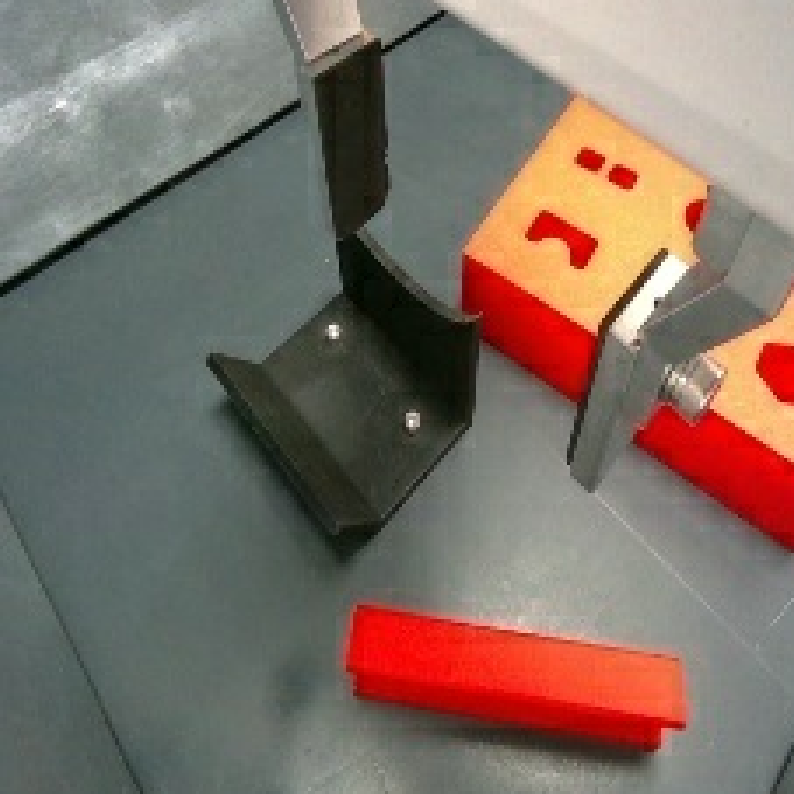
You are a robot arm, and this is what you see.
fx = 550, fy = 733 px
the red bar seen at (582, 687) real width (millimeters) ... 38
